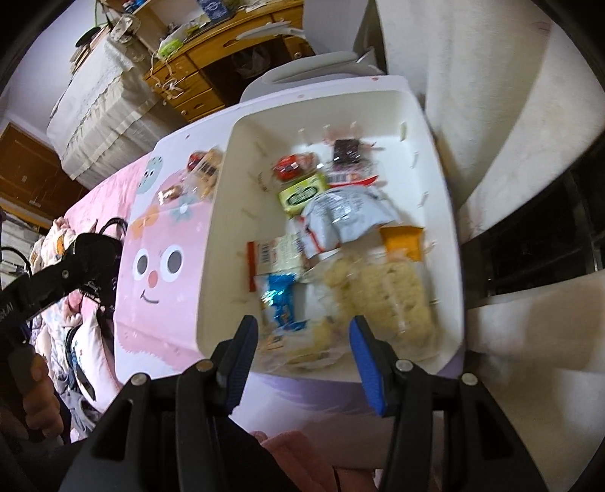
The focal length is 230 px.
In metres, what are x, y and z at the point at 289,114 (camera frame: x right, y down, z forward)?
(-0.019, -0.203, 0.275)

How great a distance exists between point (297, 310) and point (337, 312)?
2.62 inches

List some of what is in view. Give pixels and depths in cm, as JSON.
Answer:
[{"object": "blue packet", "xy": [281, 298], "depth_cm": 26.1}]

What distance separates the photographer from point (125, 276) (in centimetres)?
41.7

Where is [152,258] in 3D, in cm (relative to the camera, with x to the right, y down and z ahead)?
(-30.1, -0.5, 39.2)

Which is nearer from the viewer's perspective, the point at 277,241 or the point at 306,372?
the point at 306,372

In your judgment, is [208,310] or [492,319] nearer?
[492,319]

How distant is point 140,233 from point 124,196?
0.531 m

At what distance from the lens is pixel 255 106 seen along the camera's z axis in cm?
41.1

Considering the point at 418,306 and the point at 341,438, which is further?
the point at 341,438

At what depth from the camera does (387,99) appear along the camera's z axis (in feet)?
0.757

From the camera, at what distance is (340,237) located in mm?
238

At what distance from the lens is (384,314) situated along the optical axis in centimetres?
19.5

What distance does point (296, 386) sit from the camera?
257 mm

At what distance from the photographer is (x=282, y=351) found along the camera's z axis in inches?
7.22

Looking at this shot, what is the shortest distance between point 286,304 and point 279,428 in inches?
6.92

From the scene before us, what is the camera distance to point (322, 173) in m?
0.306

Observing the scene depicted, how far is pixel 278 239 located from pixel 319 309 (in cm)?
10.1
